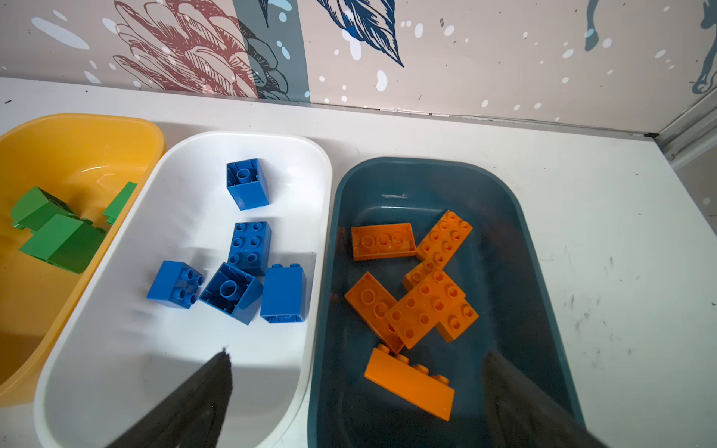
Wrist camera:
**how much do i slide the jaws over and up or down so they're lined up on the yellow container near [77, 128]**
Jog 296 mm left and 49 mm up.

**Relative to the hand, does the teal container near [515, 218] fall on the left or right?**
Hmm, right.

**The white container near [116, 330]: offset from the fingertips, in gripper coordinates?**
Go 184 mm left, 70 mm down and 77 mm forward.

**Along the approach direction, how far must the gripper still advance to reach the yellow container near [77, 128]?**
222 mm ahead.

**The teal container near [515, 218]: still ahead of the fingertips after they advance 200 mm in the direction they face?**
nope

